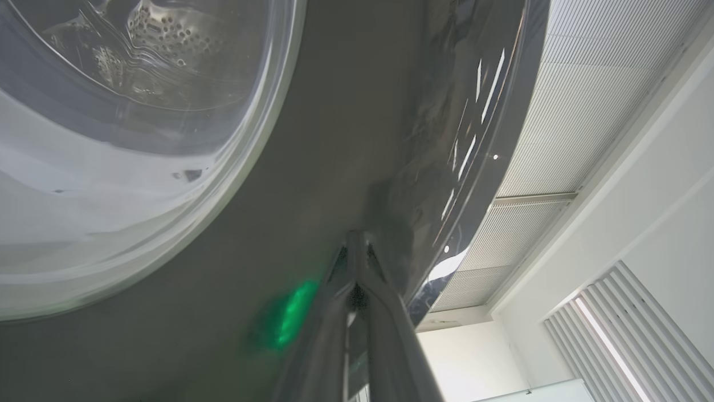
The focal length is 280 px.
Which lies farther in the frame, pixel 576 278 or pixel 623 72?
pixel 576 278

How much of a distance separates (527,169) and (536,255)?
35.93 inches

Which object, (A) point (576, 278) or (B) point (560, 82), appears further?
(A) point (576, 278)

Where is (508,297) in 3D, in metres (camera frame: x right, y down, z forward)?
(1.381, 0.886, 2.457)

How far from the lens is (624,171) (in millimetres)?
1624

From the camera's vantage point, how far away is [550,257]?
2.083 m

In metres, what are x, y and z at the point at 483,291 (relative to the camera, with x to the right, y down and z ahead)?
(1.204, 0.862, 2.570)

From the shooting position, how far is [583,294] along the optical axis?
183.3 cm

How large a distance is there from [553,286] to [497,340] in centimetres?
79.0

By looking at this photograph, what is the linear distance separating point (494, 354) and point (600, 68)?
2.254 m

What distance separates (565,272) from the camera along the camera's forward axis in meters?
1.943

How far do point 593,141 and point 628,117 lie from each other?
0.668 feet

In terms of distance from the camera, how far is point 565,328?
1.910 metres

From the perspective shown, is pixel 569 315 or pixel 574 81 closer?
pixel 574 81

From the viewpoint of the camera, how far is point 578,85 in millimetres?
1346

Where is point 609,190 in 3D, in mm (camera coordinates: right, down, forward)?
(1608, -71, 1705)

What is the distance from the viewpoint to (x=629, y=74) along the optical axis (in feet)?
4.367

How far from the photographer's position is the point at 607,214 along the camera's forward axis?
5.590 feet

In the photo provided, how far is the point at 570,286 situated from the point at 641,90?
4.253 feet

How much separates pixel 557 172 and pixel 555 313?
1.110m

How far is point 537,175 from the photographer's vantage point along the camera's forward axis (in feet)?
5.565
